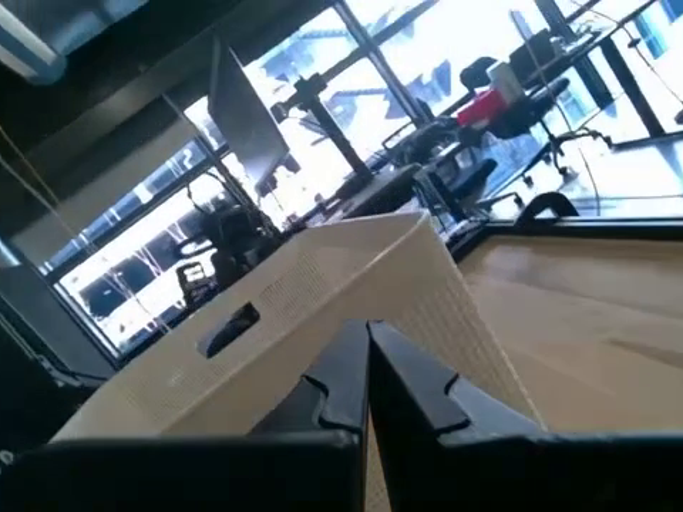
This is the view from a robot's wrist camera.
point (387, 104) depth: 3.97 m
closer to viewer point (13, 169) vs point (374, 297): point (374, 297)
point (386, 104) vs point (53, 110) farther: point (386, 104)
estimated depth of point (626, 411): 0.33 m
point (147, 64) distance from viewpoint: 3.55 m
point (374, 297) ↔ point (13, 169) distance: 4.12 m
